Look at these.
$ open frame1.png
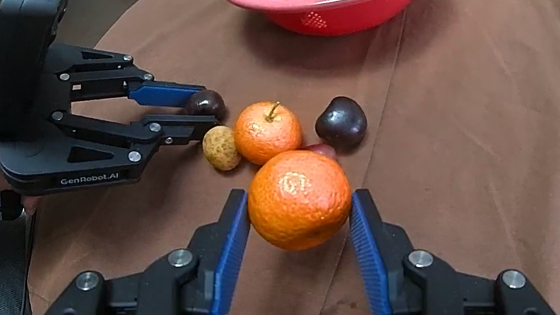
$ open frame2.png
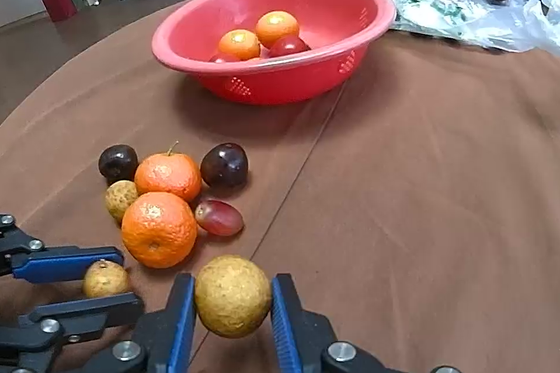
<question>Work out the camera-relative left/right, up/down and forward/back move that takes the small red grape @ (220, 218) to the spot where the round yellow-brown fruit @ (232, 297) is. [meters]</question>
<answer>right 0.006 m, down 0.020 m, back 0.075 m</answer>
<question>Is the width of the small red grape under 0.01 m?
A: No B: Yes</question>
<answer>A</answer>
